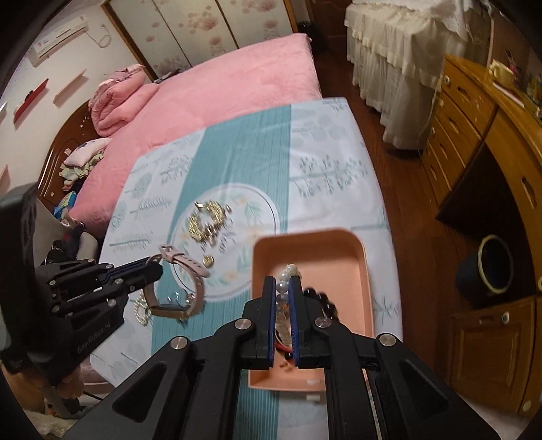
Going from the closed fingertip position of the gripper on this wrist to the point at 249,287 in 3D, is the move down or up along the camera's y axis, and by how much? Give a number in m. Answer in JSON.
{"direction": "down", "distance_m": 0.040}

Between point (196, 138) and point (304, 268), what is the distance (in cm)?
44.9

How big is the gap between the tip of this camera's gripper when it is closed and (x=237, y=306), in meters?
0.169

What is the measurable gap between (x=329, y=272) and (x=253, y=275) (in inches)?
3.86

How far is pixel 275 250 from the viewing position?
0.273 metres

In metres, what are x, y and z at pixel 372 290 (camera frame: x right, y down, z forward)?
(0.118, 0.072, 0.237)

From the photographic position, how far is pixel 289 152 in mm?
368

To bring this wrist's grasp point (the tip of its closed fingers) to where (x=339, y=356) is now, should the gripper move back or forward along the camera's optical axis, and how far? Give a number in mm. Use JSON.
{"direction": "back", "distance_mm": 68}

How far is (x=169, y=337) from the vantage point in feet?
0.906

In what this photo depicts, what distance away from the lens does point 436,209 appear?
88.1cm

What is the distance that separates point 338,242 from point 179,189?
351 mm

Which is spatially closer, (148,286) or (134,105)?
(148,286)

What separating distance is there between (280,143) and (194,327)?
0.363 m

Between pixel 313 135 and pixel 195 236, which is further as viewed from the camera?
pixel 313 135

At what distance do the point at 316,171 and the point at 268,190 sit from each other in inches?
3.43

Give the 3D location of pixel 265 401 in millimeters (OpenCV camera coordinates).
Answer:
(-18, 221, 207)

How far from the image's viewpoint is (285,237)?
253mm

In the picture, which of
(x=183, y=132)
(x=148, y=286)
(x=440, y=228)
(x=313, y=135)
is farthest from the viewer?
(x=440, y=228)

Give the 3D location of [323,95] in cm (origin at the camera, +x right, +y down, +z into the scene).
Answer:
(38.6, -120.4, 150.0)

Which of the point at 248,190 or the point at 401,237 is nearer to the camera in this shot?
the point at 248,190

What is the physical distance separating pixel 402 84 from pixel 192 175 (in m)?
1.034

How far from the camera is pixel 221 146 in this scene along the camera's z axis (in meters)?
0.433

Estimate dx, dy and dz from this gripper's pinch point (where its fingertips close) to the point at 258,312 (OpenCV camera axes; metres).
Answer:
(-0.011, 0.001, -0.037)

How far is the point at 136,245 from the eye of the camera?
0.382 m

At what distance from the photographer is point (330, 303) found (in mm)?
233

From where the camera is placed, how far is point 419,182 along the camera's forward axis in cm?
96.8

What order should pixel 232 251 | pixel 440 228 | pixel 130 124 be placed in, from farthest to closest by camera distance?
pixel 130 124, pixel 440 228, pixel 232 251
